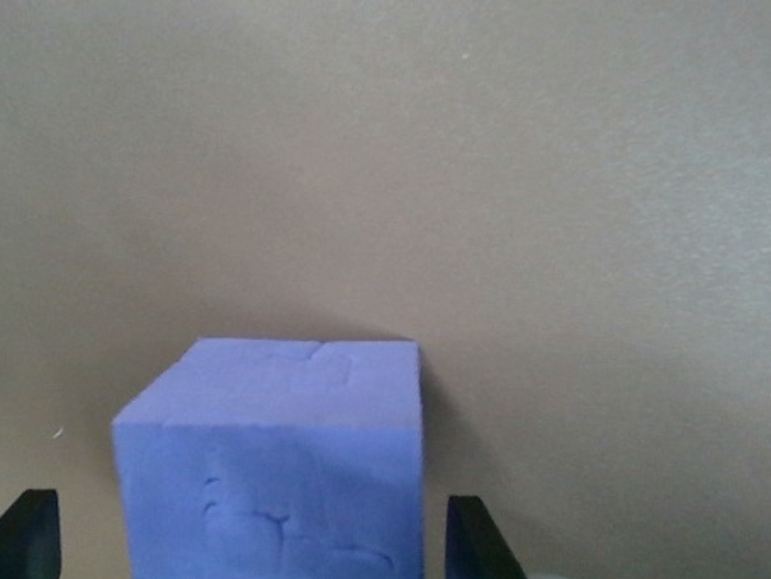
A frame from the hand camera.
In the wrist camera image, pointing straight at the blue-purple block @ (269, 454) requires the gripper to move up.
To line the gripper up with the blue-purple block @ (269, 454), it needs to move 0.2 inches right.
